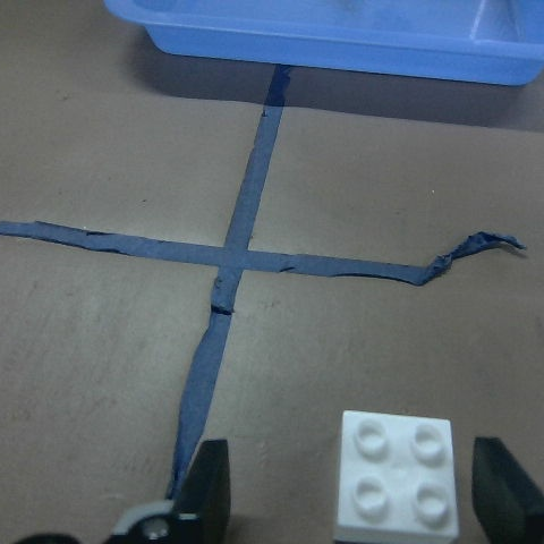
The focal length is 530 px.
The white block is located 0.022 metres from the end effector's fingertips.
